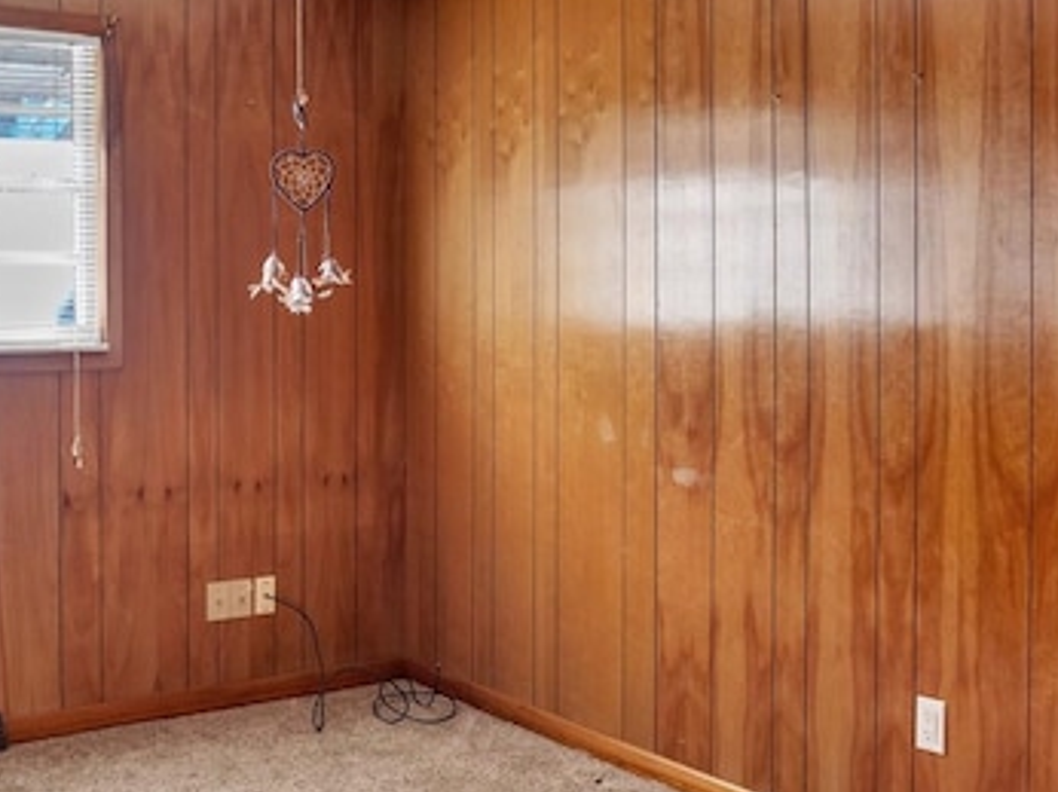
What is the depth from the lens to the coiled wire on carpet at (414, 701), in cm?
435.9
